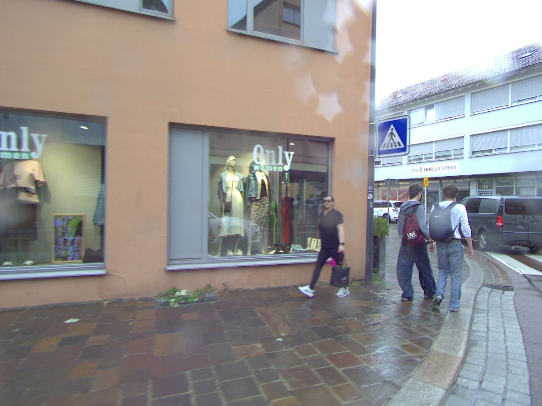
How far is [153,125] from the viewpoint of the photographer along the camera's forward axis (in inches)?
205

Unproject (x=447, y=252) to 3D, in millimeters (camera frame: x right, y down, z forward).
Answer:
(2552, 687, 4721)

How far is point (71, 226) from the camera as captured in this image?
5.46m

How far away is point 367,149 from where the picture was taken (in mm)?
6212

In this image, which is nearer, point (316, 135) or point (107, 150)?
point (107, 150)

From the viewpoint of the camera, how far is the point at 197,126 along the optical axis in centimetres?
556

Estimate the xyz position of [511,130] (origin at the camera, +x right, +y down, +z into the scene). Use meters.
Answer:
(14.68, -4.24, 19.92)

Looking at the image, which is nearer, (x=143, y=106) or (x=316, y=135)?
(x=143, y=106)

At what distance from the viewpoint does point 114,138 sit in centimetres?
500

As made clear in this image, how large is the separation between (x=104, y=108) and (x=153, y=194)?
1.38m

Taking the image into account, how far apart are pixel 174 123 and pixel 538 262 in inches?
382

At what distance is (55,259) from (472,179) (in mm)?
24706

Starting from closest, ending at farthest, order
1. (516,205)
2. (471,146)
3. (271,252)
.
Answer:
(271,252), (516,205), (471,146)

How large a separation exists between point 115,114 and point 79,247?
212 cm

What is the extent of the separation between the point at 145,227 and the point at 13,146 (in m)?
2.05

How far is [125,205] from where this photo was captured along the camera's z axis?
508 centimetres

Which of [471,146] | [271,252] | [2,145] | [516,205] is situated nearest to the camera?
[2,145]

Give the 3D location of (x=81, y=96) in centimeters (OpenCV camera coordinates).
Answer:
(-271, -146, 487)

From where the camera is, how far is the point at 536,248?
10886mm

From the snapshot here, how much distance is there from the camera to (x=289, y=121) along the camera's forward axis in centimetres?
600

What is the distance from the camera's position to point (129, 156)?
200 inches

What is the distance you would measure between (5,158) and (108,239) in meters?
2.00

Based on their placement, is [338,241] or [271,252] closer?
[338,241]
